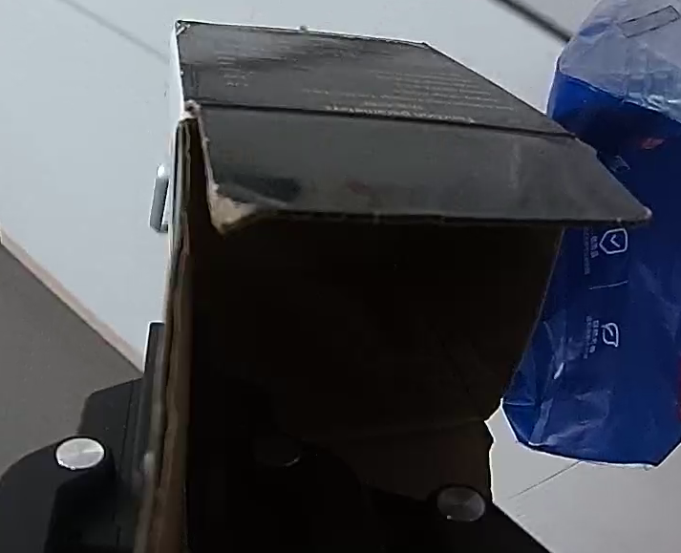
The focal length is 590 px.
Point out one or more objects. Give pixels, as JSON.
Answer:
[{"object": "opened black speaker box", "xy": [360, 241]}]

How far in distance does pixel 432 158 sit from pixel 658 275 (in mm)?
109

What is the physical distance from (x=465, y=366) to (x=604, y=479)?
42.8 centimetres

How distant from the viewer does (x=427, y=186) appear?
8.4 centimetres

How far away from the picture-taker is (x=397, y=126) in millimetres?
104

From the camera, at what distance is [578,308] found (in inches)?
7.02

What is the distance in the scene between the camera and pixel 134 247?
1.984 feet

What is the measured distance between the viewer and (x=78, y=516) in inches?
2.66

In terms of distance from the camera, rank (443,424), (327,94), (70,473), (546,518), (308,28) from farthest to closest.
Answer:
(546,518), (308,28), (443,424), (327,94), (70,473)

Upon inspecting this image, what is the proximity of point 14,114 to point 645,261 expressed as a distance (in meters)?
0.625

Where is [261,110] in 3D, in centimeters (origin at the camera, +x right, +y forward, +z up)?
(-1.3, 9.7, 2.8)

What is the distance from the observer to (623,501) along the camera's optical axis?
18.65 inches

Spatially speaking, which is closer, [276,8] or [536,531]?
[276,8]

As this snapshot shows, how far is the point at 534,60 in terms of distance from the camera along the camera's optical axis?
274 mm

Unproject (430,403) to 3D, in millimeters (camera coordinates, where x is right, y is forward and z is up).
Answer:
(21, 133, -29)

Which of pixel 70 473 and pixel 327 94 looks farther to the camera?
pixel 327 94

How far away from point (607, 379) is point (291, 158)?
145mm

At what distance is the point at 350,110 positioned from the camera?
0.346 feet
